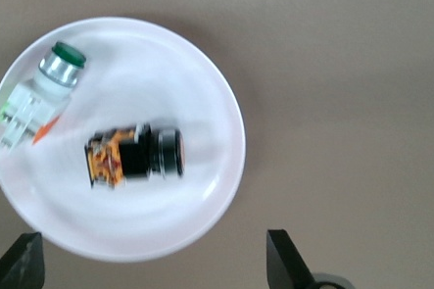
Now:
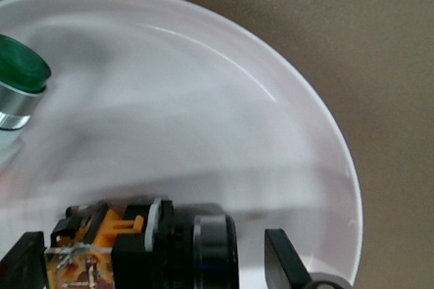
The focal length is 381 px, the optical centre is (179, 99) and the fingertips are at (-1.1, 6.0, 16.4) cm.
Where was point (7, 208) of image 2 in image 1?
[63, 134]
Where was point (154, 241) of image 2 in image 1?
[139, 138]
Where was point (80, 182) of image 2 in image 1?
[101, 118]
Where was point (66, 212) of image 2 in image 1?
[94, 133]
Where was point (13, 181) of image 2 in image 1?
[66, 119]
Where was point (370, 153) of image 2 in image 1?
[254, 108]
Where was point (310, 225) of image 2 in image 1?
[217, 138]
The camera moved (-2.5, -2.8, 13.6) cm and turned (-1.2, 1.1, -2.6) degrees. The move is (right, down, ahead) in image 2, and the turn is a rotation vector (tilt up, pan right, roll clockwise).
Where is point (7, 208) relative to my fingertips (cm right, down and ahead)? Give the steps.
In image 1: (63, 134)
Lens distortion: small
Corrected for the turn = (63, 134) rotated by (1.2, -1.1, 2.6) degrees = (54, 121)
Parallax in y = 121 − 208 = -87 px
Pixels from centre = 121 − 99 = 22 px
Depth = (focal length × move down − pixels from centre × move ahead) ÷ parallax = (381 × (-2.8) − 22 × 13.6) ÷ (-87) = (-1066.8 − 299.2) ÷ (-87) = -1366 ÷ (-87) = 15.7 cm
Right of the camera = (x − centre x) × depth ÷ focal length = (7 − 179) × 15.7 ÷ 381 = -7.1 cm
Down from the camera = (y − centre y) × depth ÷ focal length = (208 − 99) × 15.7 ÷ 381 = 4.5 cm
Offset = (right, down, depth) − fingertips = (-7.1, 4.5, 15.7) − (-1.1, 6.0, 16.4) = (-6.0, -1.5, -0.7) cm
Between the fingers? no
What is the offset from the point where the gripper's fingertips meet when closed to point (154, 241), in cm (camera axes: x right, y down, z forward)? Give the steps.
In image 1: (139, 138)
Lens distortion: small
Corrected for the turn = (139, 138) rotated by (1.2, -1.1, 2.6) degrees = (130, 128)
Parallax in y = 128 − 241 = -113 px
Pixels from centre = 128 − 99 = 29 px
Depth = (focal length × move down − pixels from centre × move ahead) ÷ parallax = (381 × (-2.8) − 29 × 13.6) ÷ (-113) = (-1066.8 − 394.4) ÷ (-113) = -1461.2 ÷ (-113) = 12.9 cm
Right of the camera = (x − centre x) × depth ÷ focal length = (154 − 179) × 12.9 ÷ 381 = -0.8 cm
Down from the camera = (y − centre y) × depth ÷ focal length = (241 − 99) × 12.9 ÷ 381 = 4.8 cm
Offset = (right, down, depth) − fingertips = (-0.8, 4.8, 12.9) − (-1.1, 6.0, 16.4) = (0.3, -1.2, -3.5) cm
Between the fingers? maybe
